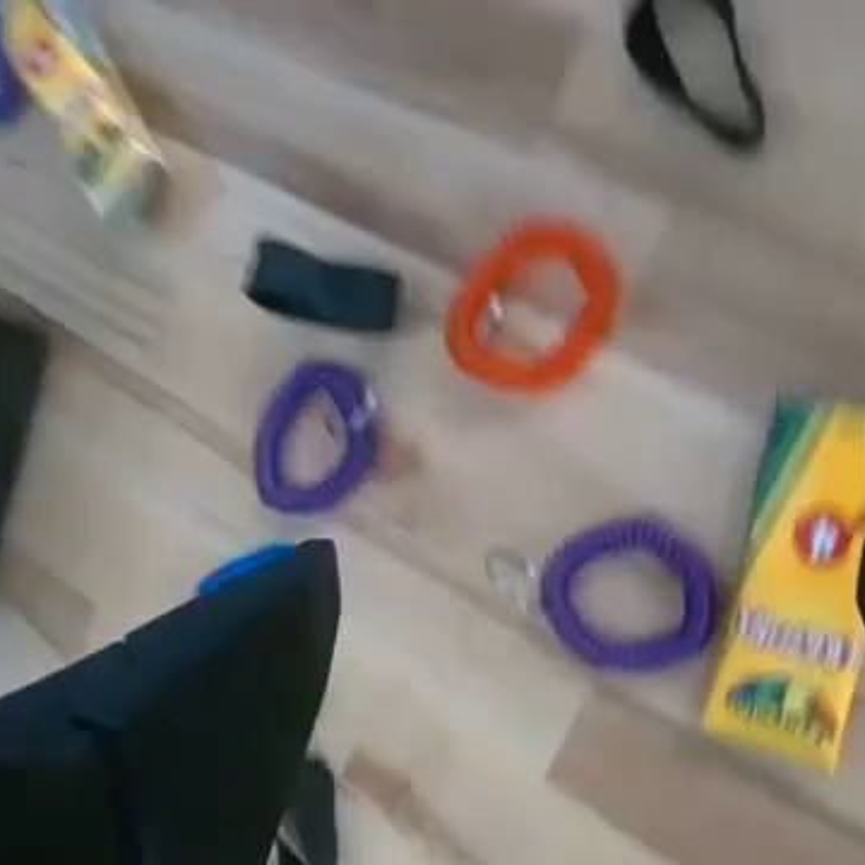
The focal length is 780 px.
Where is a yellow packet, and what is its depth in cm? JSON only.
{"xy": [810, 599], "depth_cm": 20.6}
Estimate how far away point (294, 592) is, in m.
0.089
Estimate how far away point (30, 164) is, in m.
0.324
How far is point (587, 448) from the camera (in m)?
0.242
